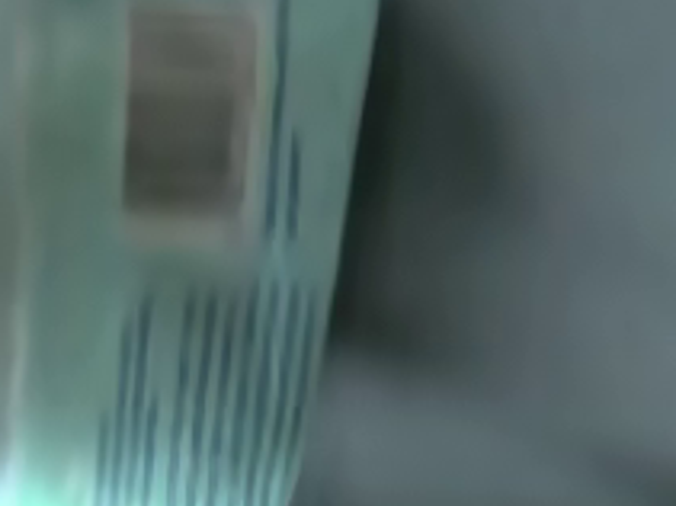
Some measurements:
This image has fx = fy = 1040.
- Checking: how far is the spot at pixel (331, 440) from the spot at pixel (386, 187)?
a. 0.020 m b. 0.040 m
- b
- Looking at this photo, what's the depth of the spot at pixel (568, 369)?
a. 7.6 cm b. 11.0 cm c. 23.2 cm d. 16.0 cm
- d
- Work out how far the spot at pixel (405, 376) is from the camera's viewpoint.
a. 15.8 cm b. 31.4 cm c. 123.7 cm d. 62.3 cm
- a
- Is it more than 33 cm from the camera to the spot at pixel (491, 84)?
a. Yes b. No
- b
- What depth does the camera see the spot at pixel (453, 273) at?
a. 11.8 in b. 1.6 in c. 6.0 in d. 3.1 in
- c
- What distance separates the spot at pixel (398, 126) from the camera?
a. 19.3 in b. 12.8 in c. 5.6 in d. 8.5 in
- c
